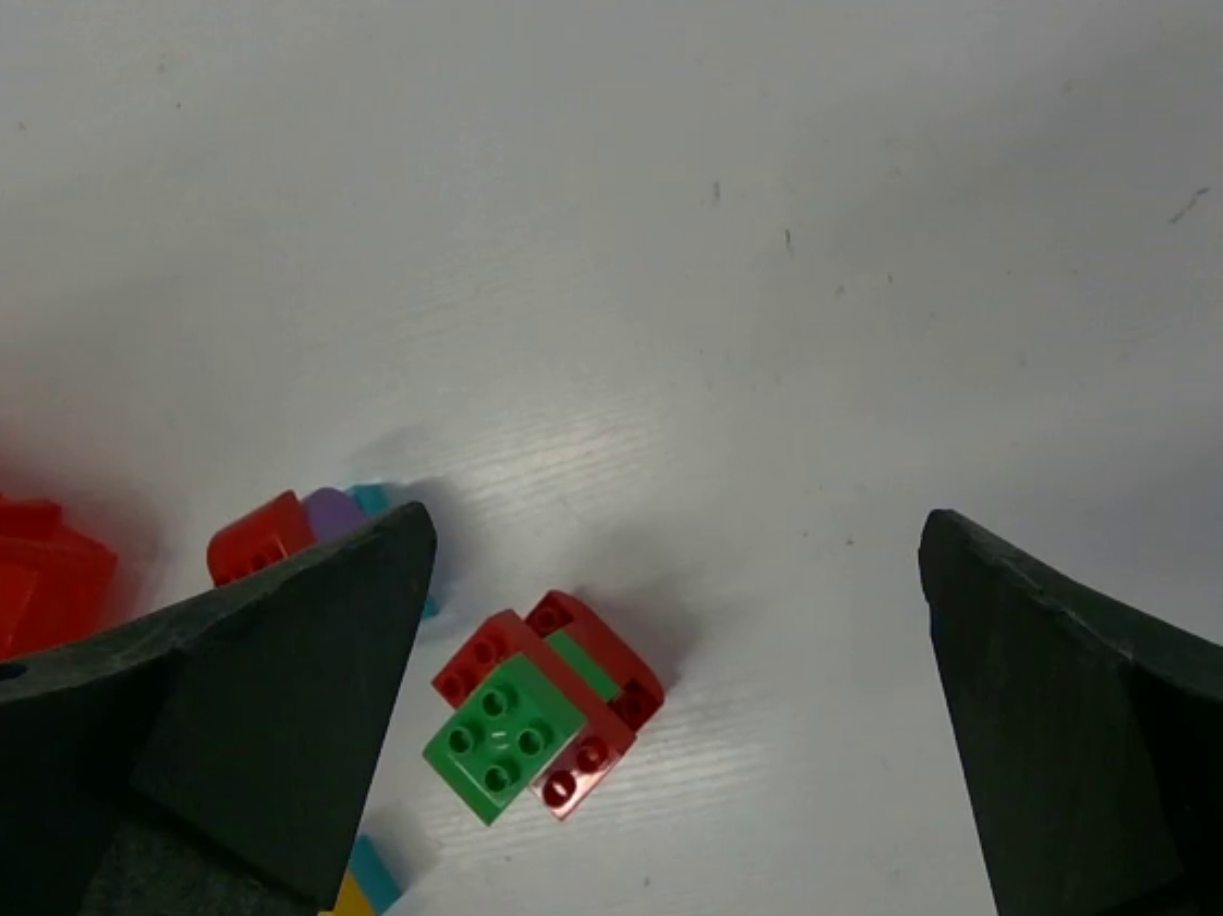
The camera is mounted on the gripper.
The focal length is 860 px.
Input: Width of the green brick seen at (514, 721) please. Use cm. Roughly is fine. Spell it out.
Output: Three centimetres
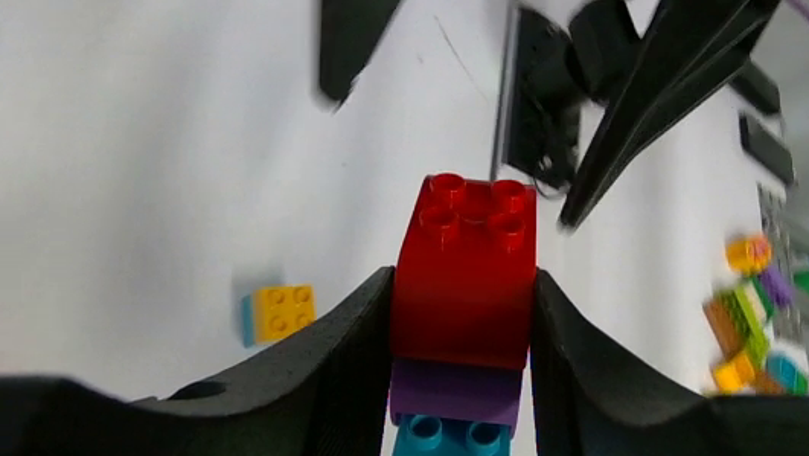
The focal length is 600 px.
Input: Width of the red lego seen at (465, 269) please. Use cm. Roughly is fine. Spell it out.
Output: Three centimetres
